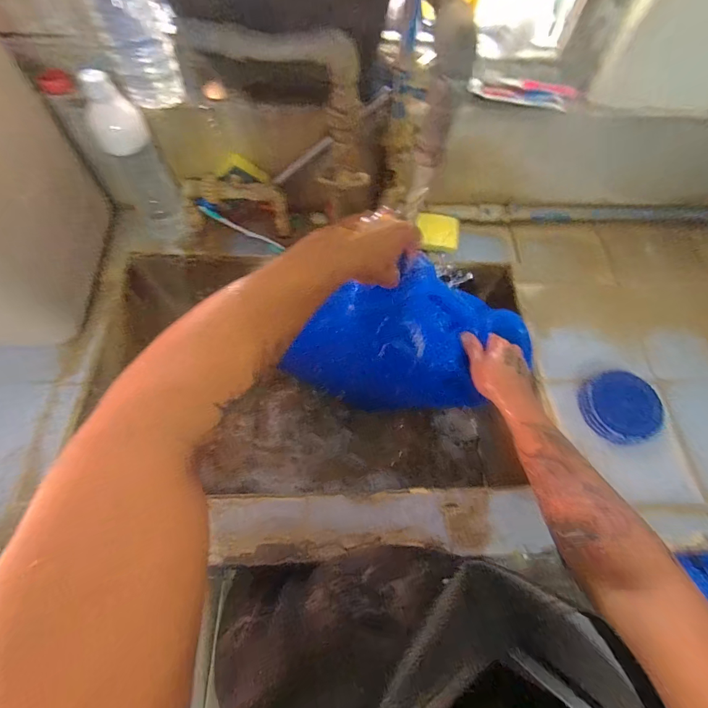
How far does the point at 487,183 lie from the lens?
27.73 inches

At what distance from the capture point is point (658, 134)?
639 mm

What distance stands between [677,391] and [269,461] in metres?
0.874

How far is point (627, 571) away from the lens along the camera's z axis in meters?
0.340

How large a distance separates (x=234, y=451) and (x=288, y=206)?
1.752 ft

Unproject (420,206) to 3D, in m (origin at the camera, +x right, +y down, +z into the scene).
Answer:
(0.133, -0.297, 0.728)

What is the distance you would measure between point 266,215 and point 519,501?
25.76 inches

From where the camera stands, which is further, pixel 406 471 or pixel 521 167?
pixel 406 471

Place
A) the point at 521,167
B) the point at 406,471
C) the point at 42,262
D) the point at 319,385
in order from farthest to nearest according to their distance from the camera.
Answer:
1. the point at 319,385
2. the point at 406,471
3. the point at 521,167
4. the point at 42,262

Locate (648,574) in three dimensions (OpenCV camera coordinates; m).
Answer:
(0.270, 0.202, 0.332)

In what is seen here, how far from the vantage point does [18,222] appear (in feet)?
1.649

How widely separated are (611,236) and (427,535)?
2.214 feet

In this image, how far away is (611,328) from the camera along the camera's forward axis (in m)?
0.663

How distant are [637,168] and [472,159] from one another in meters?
0.344

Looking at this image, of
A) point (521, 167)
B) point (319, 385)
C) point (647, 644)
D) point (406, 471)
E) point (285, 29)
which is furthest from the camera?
point (319, 385)

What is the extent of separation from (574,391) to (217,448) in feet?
2.369

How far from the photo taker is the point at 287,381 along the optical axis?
0.870 metres

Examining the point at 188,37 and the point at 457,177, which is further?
the point at 457,177

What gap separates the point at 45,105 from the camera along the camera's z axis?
531 mm

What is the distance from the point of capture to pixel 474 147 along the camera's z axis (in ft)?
2.162

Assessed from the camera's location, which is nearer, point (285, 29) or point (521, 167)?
point (285, 29)

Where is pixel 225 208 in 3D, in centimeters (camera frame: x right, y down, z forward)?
(-24.2, -27.4, 68.2)

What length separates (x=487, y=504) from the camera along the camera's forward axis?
0.522m
